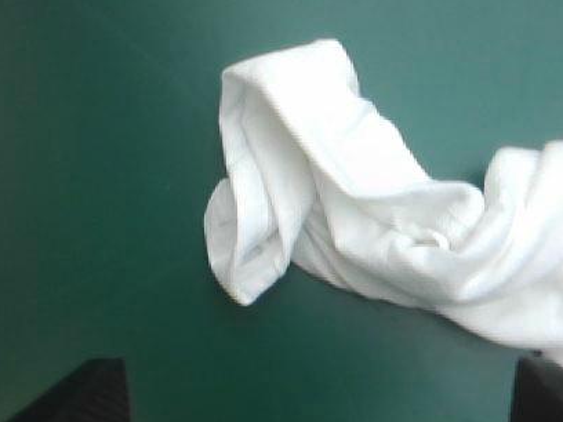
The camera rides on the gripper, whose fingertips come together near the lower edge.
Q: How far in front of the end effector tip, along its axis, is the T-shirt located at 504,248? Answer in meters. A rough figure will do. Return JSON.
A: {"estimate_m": 0.14}
